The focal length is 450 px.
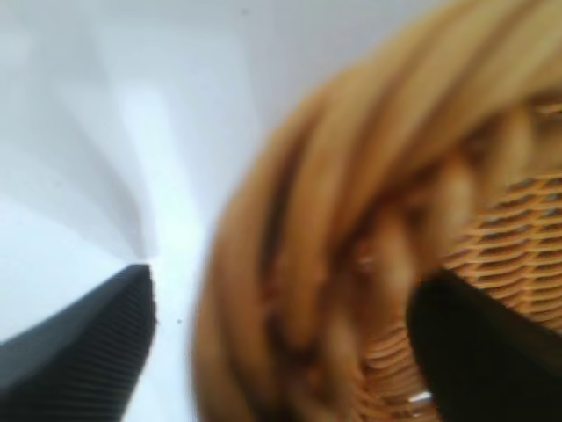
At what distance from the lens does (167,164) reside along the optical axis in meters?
0.127

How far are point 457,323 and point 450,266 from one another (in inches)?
2.23

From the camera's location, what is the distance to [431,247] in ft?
0.468

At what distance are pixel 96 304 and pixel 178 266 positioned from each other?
0.159 feet

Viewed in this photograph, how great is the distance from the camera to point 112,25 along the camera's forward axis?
109mm

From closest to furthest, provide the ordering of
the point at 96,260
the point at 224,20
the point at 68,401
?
1. the point at 68,401
2. the point at 224,20
3. the point at 96,260

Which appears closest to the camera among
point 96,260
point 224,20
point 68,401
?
point 68,401

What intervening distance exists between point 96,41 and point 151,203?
0.045m

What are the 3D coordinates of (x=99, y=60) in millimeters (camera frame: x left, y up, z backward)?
(46, 34, -112)

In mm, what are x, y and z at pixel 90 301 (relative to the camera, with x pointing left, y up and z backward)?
(41, -22, -96)

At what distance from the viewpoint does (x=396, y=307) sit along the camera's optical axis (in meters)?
0.149

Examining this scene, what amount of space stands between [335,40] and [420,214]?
0.056m

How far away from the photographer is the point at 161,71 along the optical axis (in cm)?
11.6

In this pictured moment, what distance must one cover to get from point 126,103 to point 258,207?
46 mm

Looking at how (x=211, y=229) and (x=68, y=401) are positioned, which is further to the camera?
(x=211, y=229)

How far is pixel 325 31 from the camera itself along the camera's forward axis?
4.74 inches

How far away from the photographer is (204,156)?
12.9cm

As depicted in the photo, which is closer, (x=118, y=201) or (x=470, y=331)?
(x=470, y=331)

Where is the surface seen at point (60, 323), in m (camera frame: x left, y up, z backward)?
(0.043, -0.024, -0.087)

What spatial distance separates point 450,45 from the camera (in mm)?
124

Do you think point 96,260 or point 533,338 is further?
point 96,260

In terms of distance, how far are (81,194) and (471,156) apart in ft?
0.366

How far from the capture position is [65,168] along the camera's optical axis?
122 mm
